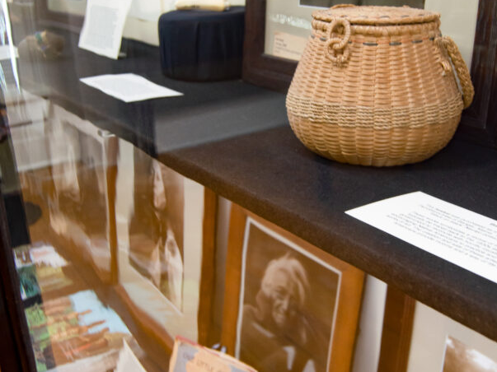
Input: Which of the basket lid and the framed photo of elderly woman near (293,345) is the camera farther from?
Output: framed photo of elderly woman
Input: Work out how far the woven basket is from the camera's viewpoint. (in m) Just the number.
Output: 0.96
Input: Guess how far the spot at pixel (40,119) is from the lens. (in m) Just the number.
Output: 1.34
